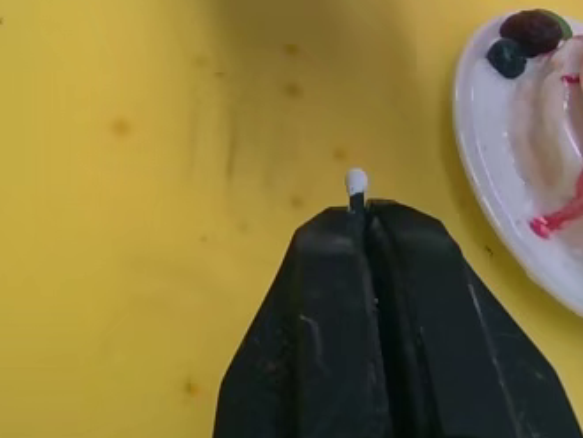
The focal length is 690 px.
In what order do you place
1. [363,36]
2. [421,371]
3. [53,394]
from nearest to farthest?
[421,371]
[53,394]
[363,36]

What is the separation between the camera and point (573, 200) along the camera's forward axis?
0.667 feet

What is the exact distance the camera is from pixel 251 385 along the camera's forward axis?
68 mm

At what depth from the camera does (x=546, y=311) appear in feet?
0.716

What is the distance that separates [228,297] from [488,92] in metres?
0.112

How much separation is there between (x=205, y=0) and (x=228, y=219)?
0.069 m

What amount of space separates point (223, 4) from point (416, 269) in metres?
0.150

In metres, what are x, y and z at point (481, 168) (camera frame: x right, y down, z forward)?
(0.058, -0.016, 0.211)

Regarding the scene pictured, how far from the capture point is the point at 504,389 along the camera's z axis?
6.4 cm

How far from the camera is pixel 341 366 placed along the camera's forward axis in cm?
6.5

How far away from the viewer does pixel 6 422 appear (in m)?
0.144

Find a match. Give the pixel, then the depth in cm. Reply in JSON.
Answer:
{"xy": [355, 186], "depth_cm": 11.3}

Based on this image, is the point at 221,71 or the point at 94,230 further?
the point at 221,71

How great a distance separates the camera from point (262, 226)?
0.182 metres

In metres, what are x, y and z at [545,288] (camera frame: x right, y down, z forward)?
(0.076, 0.021, 0.209)

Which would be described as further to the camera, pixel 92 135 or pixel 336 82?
pixel 336 82

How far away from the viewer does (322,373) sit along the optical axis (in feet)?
0.212

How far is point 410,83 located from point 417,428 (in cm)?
17.8
